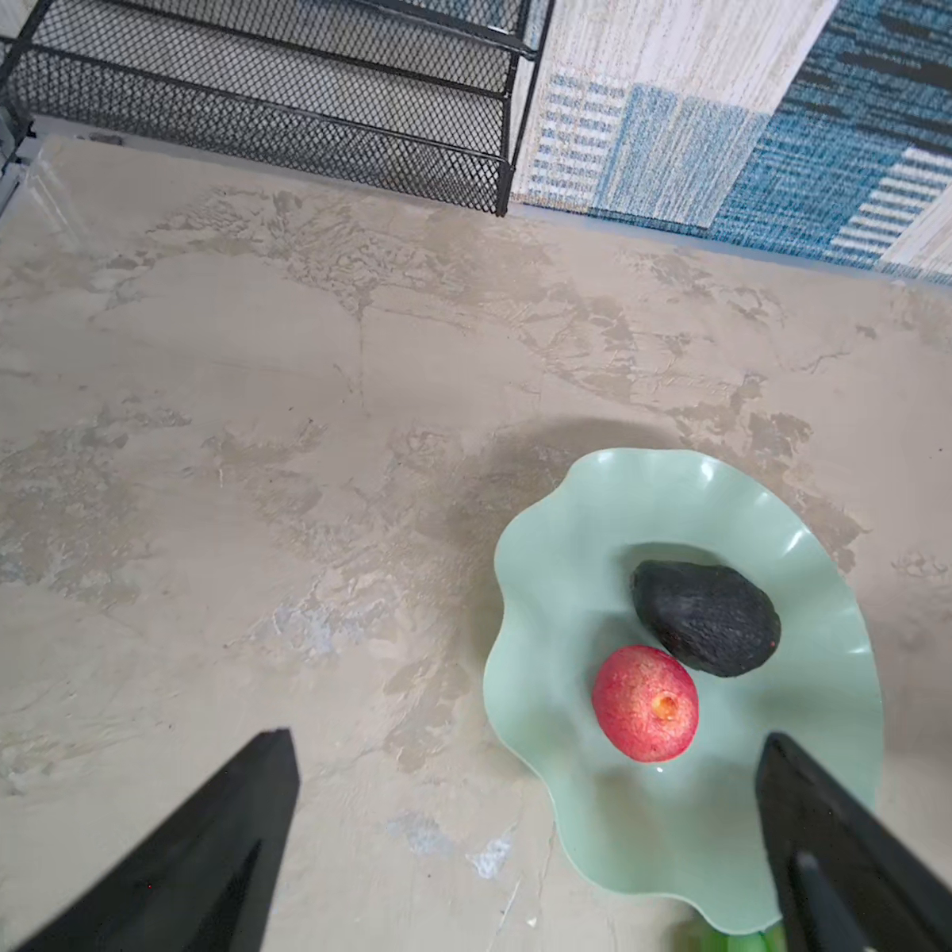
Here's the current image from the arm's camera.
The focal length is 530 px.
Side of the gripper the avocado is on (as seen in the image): right
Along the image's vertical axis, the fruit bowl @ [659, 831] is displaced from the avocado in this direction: down.
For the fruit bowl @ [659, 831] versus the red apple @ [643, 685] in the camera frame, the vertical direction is down.
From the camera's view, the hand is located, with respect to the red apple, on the left.
